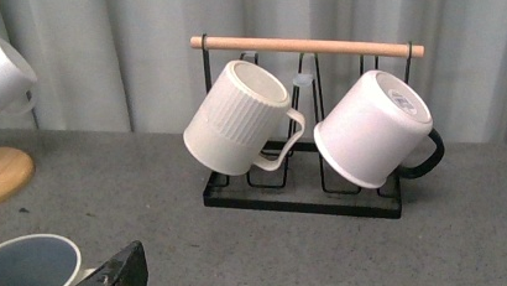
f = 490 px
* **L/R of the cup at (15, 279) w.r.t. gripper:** Left
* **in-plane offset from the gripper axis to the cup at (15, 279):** Left 229 millimetres / down 212 millimetres
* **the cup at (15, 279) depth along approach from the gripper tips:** 200 millimetres
